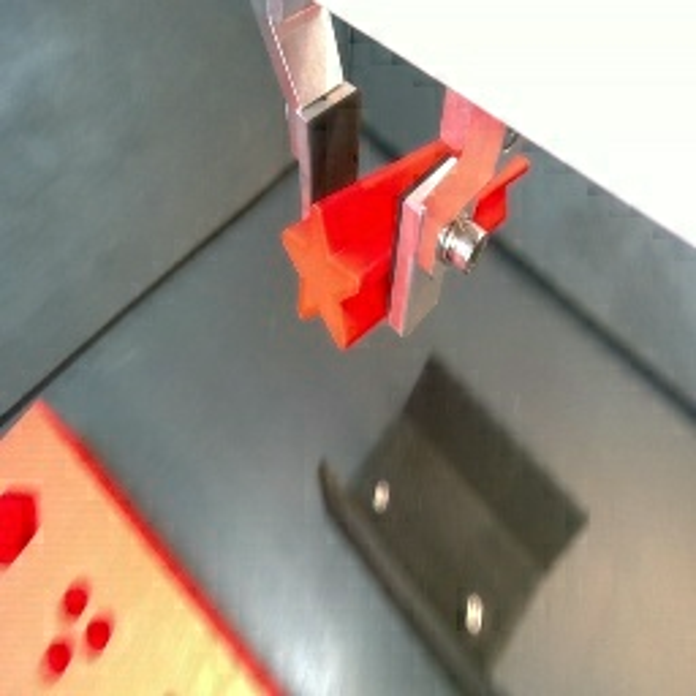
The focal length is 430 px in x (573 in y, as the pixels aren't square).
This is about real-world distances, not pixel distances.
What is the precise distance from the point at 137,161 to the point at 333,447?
0.767ft

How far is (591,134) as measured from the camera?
0.213ft

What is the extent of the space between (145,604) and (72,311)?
0.649 feet

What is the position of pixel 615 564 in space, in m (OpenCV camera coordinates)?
(0.177, 0.103, 0.270)

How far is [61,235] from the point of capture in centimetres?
32.4

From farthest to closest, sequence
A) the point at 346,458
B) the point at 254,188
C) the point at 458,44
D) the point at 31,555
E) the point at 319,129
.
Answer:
the point at 254,188
the point at 346,458
the point at 31,555
the point at 319,129
the point at 458,44

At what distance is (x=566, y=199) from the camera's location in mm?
333

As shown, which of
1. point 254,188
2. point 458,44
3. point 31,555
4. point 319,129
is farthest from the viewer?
point 254,188

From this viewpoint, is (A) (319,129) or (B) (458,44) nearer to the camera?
(B) (458,44)

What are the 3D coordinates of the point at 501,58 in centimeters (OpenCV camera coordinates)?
(2.7, -3.7, 7.1)

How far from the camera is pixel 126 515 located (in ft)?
0.828

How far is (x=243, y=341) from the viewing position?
34.4cm

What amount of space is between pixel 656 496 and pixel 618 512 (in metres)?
0.029

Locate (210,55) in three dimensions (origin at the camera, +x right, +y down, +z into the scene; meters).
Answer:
(-0.110, -0.189, 0.360)

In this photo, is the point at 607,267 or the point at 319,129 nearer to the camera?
the point at 319,129

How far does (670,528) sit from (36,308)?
0.464 meters

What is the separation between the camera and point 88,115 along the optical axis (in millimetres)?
323

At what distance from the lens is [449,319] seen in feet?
1.131

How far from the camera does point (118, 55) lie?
0.328 metres

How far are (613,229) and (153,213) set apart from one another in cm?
36.4

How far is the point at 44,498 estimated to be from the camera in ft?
0.815

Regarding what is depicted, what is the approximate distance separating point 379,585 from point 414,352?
0.436ft

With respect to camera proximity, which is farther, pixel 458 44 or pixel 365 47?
pixel 365 47
